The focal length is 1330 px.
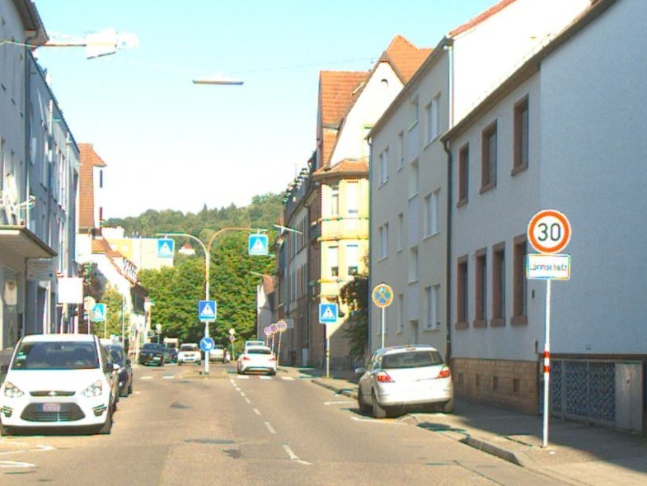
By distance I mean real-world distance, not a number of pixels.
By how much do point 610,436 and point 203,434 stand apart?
6.50 metres

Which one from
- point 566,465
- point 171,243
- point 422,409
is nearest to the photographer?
point 566,465

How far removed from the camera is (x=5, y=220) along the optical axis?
124ft

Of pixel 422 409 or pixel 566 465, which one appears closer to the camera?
pixel 566 465

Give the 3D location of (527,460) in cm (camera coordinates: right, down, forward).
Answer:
(272, 279, 1786)

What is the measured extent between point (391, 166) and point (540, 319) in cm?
2285

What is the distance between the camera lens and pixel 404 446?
792 inches

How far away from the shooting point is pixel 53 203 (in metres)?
53.6

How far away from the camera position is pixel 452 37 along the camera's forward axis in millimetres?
38108

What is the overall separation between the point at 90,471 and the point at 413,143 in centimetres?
3119

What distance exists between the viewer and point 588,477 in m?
15.7

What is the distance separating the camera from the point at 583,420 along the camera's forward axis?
82.3 ft

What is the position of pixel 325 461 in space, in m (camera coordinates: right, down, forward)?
(0.03, 2.71, 17.26)

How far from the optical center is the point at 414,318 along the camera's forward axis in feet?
146

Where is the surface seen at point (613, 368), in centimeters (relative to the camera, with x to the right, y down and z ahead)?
(488, 201, 2259)

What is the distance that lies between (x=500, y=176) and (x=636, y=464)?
15.4 meters

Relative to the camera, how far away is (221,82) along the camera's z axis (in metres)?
34.3

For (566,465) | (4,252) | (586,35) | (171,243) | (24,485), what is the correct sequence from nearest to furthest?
(24,485) → (566,465) → (586,35) → (4,252) → (171,243)

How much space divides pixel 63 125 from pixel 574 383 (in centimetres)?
3692

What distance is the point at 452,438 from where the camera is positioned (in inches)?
883

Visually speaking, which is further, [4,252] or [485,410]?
[4,252]

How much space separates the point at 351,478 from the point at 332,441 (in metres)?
5.81

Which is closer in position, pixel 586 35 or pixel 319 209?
pixel 586 35
